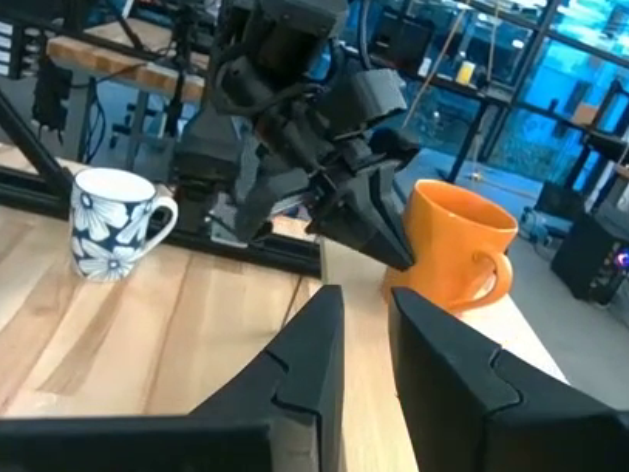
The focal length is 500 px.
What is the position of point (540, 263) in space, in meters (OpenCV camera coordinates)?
(1.703, 0.208, 3.740)

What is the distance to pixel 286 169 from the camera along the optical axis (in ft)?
1.271

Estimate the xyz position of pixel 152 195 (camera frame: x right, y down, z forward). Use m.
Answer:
(-0.175, -0.044, 0.547)

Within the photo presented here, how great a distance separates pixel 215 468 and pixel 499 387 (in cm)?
4.2

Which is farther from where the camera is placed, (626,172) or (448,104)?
(448,104)

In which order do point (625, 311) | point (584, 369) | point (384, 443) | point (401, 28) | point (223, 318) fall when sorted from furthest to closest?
point (401, 28), point (625, 311), point (584, 369), point (223, 318), point (384, 443)

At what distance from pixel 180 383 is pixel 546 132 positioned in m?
4.984

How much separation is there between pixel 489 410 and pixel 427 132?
4.922 metres

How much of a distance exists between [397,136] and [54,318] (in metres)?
0.367

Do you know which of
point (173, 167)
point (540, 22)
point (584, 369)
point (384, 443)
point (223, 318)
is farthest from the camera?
point (540, 22)

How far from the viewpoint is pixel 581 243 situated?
3.448m

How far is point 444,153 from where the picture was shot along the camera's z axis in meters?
4.822

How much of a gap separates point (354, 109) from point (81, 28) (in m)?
1.676

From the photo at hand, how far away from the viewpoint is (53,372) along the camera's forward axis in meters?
0.437

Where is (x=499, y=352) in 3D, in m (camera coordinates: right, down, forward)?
(0.028, 0.017, 0.074)

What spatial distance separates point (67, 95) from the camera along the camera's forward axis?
1655 mm

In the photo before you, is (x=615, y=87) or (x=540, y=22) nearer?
(x=615, y=87)

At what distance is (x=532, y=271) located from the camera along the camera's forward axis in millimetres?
3528

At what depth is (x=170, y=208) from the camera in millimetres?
568

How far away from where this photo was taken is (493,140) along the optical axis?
187.18 inches

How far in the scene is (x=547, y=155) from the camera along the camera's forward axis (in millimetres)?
4792

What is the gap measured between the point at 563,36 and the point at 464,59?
1.000m

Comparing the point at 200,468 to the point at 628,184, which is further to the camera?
the point at 628,184
